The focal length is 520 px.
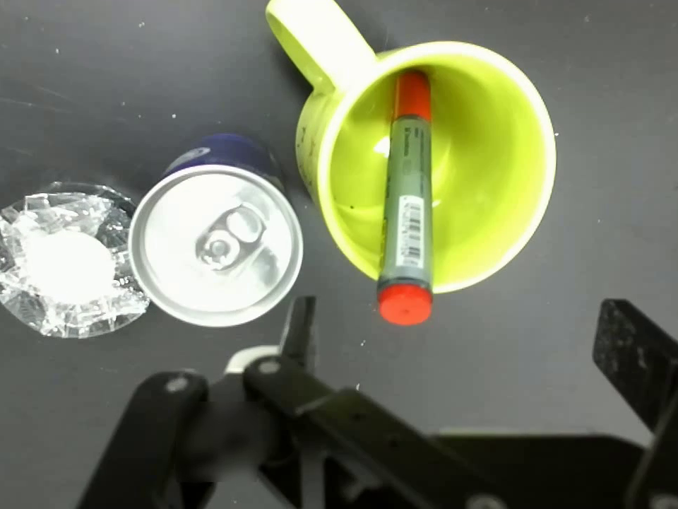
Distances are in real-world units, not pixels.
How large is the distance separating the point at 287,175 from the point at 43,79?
114 millimetres

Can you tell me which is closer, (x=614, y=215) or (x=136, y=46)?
(x=136, y=46)

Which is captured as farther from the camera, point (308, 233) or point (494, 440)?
point (308, 233)

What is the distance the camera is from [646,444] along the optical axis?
0.368 m

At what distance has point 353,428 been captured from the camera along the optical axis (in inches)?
3.45

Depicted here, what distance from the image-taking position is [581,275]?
314 millimetres

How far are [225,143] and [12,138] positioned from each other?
108 mm

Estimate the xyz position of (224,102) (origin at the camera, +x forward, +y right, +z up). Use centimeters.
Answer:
(24.9, -5.4, 7.2)

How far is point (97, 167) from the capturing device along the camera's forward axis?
0.249m

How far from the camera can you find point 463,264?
19.6cm

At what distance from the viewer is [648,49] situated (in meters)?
0.276

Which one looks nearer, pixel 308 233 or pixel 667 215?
pixel 308 233

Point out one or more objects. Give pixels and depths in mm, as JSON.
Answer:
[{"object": "marker", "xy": [411, 162], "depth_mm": 195}, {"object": "yellow-green mug", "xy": [502, 170], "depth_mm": 206}]

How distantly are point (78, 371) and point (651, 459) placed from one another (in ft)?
0.908

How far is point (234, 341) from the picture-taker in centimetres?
28.9

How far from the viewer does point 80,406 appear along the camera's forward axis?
11.29 inches

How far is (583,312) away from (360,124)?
0.625ft

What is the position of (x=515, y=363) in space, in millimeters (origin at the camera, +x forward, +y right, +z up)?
(327, 113, -70)
